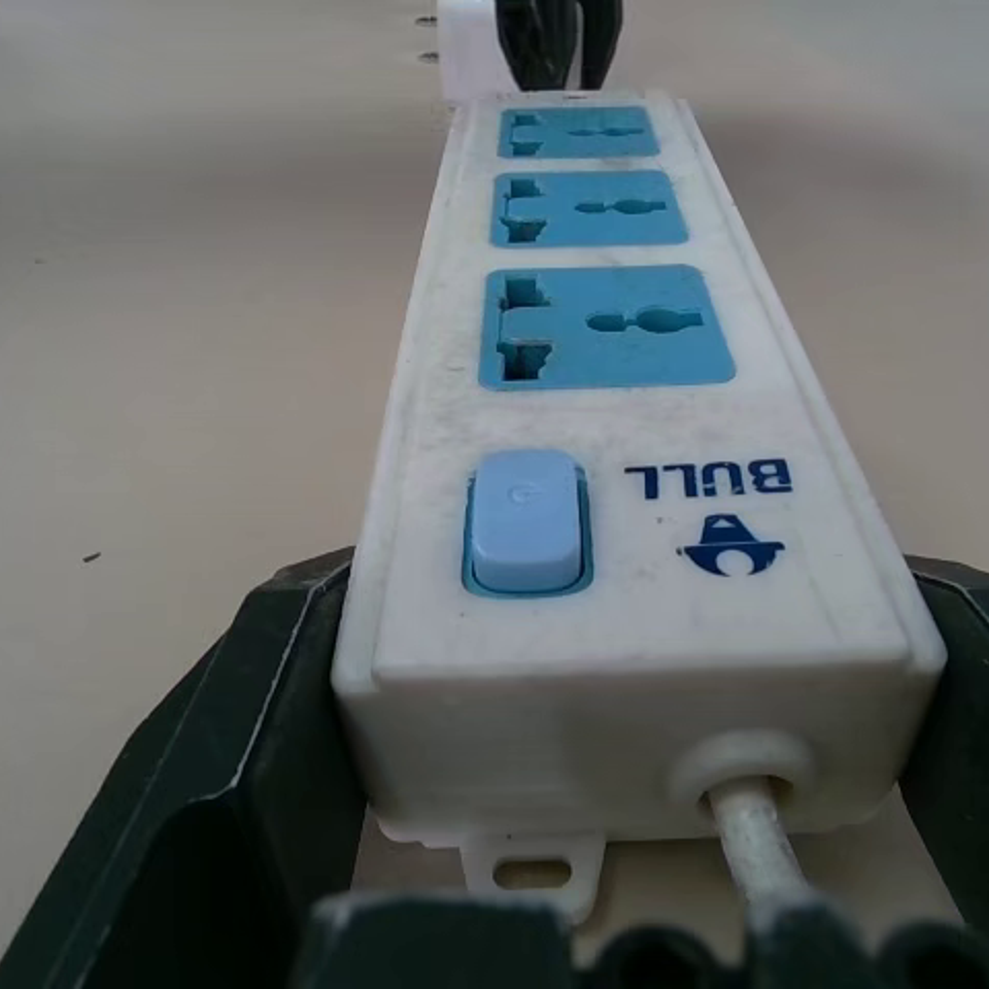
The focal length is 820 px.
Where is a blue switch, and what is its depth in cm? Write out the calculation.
Position in the image: (522, 520)
Edge pixels: (466, 523), (588, 523)
Size in the image = 588 - 466 = 122 px
Physical size ≈ 1.2 cm
Distance = focal length × physical size / size in the image = 820 × 1.2 / 122 = 8.1 cm
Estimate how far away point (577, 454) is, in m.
0.089
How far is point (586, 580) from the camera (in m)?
0.076
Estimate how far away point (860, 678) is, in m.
0.069
